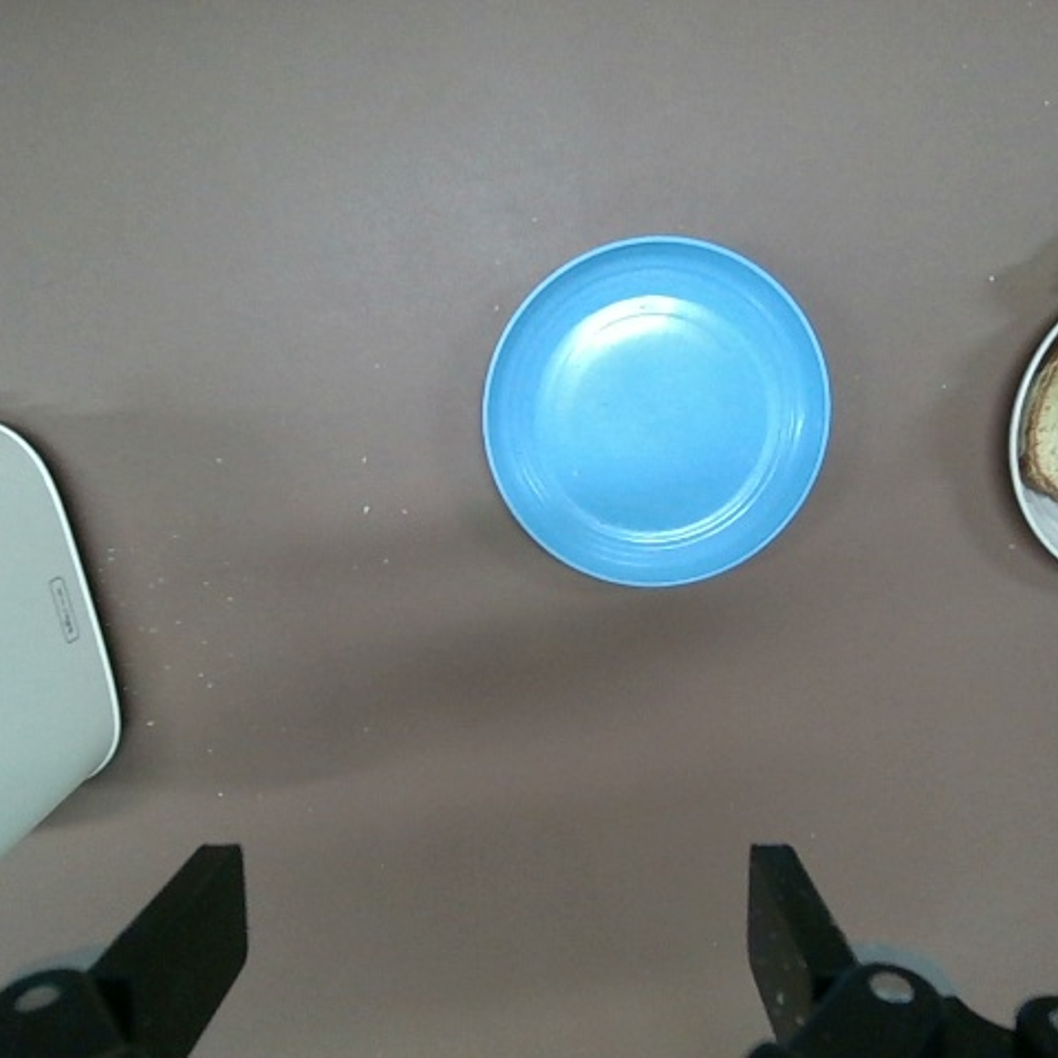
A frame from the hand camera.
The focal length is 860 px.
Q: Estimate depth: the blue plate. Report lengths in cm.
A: 50.0cm from the camera.
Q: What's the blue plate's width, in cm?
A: Approximately 19.8cm.
